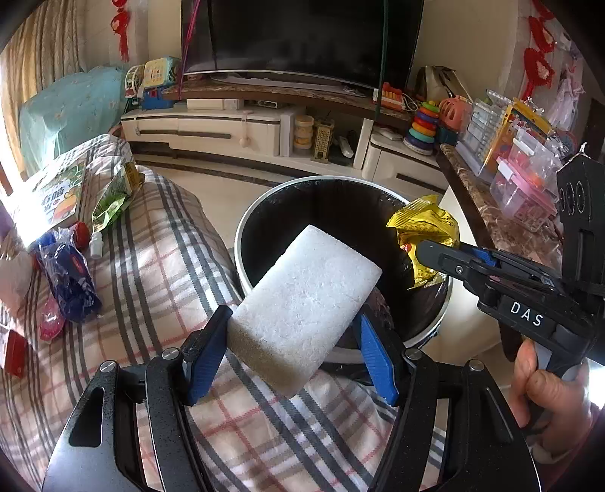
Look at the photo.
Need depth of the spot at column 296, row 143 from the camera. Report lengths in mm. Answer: Around 1030 millimeters.
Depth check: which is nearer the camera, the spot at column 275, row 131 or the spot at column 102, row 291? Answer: The spot at column 102, row 291.
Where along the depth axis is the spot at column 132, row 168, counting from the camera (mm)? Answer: Around 244 millimeters.
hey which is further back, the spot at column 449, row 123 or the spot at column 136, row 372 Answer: The spot at column 449, row 123.
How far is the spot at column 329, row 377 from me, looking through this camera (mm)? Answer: Around 144 millimeters.
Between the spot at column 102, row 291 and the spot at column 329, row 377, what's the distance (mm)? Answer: Around 211 millimeters.
